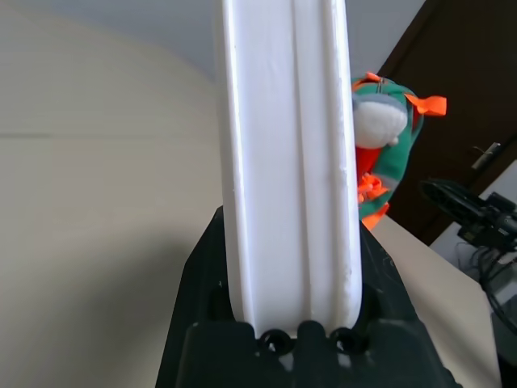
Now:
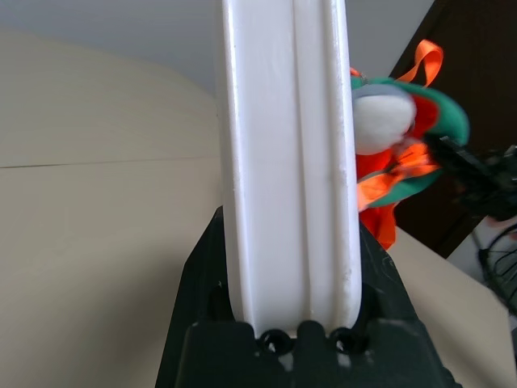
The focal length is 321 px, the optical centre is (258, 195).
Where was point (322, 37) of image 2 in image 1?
moved
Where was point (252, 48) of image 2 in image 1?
moved
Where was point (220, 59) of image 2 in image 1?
on the gripper
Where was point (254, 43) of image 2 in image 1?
moved
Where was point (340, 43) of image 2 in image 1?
on the gripper
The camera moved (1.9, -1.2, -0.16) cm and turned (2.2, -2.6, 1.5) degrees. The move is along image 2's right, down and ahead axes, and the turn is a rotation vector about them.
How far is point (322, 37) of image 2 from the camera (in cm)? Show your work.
In image 1: it moved, so can't triangulate
Depth ≈ 7.0 cm
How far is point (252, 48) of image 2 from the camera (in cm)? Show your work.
In image 1: it moved, so can't triangulate
Depth ≈ 7.0 cm
